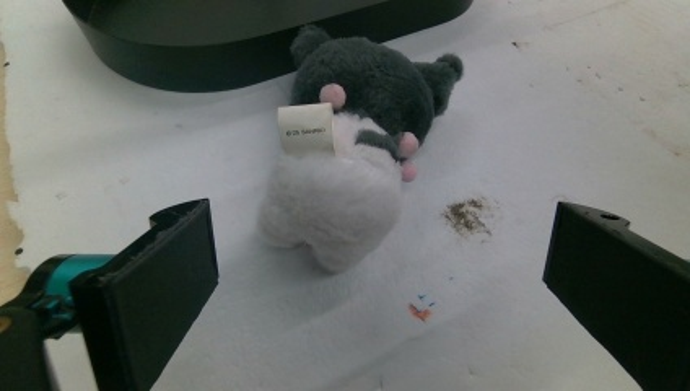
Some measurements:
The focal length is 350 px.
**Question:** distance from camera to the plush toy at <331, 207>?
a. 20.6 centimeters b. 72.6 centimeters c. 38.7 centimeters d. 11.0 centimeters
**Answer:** d

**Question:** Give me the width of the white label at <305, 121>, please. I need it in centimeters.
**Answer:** 1.6 centimeters

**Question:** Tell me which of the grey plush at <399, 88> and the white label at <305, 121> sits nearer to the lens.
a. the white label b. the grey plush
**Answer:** a

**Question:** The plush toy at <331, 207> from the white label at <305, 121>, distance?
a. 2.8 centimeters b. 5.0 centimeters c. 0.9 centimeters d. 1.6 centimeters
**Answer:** a

